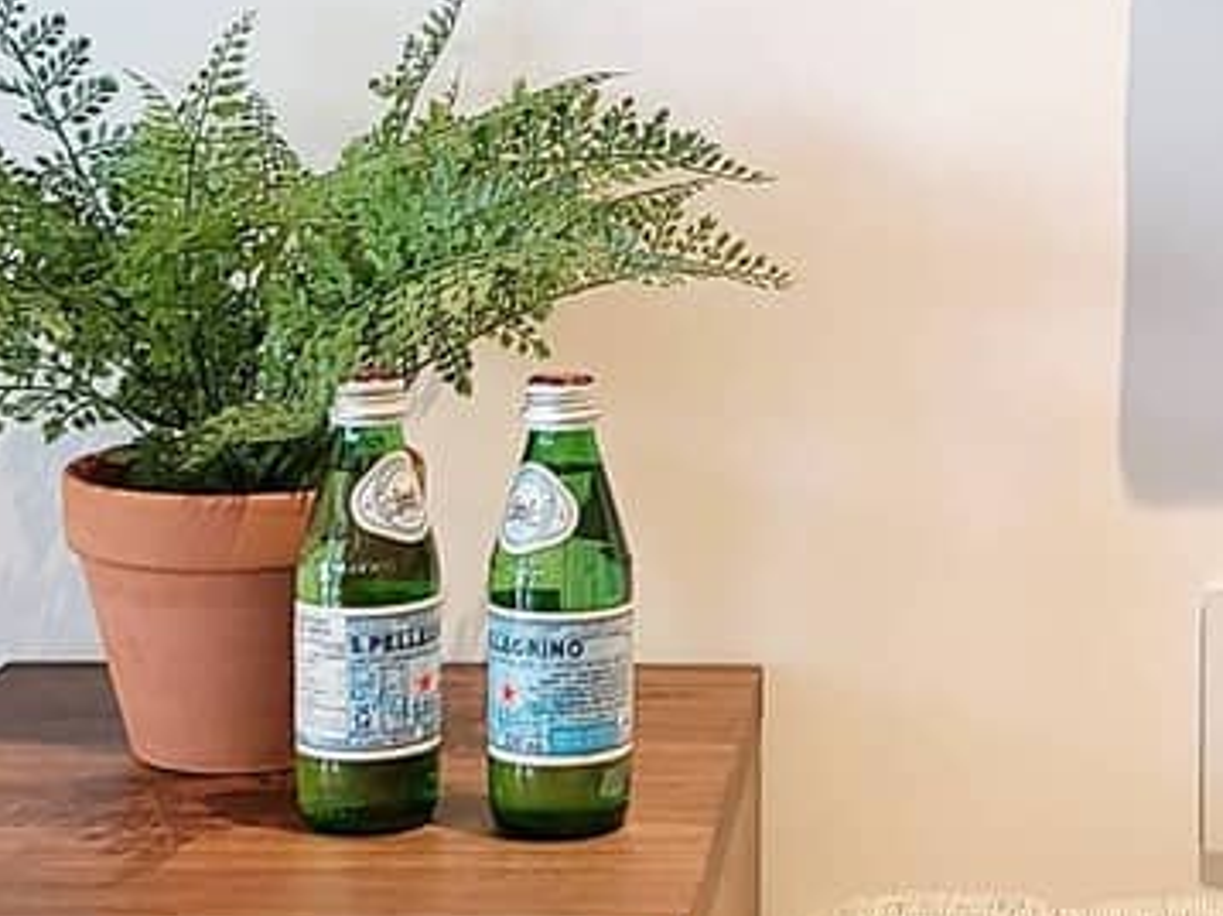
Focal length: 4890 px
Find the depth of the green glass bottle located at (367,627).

Approximately 1.822 meters.

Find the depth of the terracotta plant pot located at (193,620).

Approximately 1.880 meters.

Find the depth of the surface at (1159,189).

Approximately 2.099 meters.

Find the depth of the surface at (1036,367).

Approximately 2.101 meters.

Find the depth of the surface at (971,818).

Approximately 2.111 meters.

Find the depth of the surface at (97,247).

Approximately 1.906 meters.

